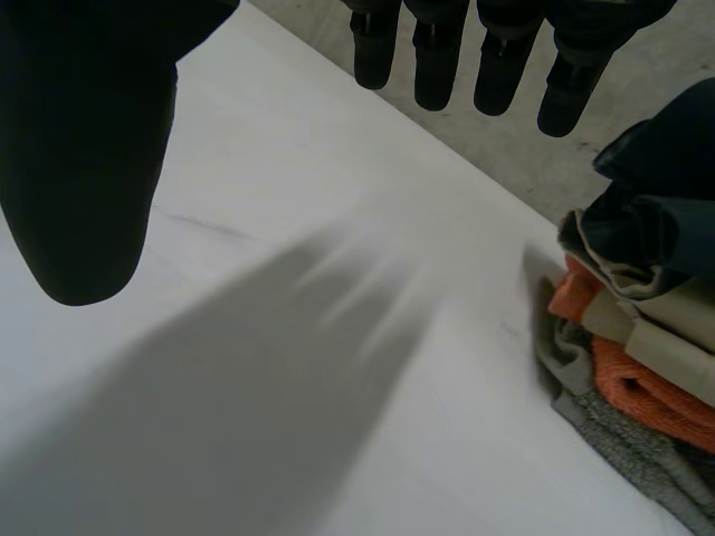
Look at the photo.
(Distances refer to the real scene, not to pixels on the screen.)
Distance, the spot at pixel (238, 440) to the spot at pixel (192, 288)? approximately 2.9 inches
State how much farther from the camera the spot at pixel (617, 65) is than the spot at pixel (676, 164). approximately 11.8 inches
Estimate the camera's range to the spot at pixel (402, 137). approximately 21.7 inches
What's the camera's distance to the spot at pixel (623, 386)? approximately 9.4 inches
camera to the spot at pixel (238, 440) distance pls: approximately 6.2 inches
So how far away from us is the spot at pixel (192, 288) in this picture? approximately 7.8 inches
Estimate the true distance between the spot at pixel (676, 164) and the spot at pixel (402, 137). approximately 13.3 inches
